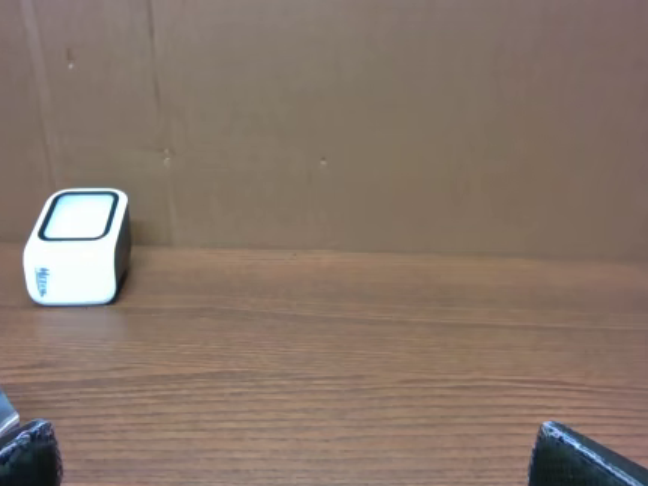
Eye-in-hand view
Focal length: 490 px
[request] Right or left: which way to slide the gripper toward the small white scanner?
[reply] left
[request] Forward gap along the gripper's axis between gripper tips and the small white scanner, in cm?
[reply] 37.7 centimeters
